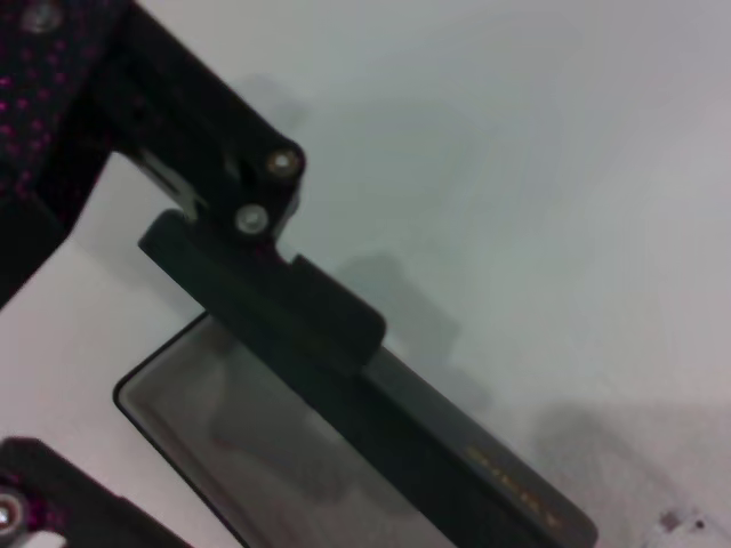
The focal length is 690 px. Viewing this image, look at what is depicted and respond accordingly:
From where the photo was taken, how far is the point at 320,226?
35.0cm

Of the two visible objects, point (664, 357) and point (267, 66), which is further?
point (267, 66)

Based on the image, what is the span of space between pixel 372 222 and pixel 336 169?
0.04 meters

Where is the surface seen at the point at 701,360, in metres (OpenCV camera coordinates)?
(0.144, 0.037, 0.307)

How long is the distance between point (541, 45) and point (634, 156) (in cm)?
9.4

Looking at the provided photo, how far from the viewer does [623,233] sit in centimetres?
34.1

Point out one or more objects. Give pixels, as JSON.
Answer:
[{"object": "case", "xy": [457, 446]}]

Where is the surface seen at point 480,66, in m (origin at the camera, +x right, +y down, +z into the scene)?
(0.062, -0.122, 0.403)

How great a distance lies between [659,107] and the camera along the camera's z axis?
15.00 inches

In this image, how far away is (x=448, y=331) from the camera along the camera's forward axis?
31.9 cm

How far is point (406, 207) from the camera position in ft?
1.16

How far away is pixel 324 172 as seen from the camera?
36.7 centimetres

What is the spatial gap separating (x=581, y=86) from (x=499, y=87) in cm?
4.6

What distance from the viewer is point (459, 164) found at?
0.37 meters

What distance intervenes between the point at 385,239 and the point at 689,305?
0.14m

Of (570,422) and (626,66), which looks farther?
(626,66)

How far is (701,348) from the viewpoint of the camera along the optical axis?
310 mm
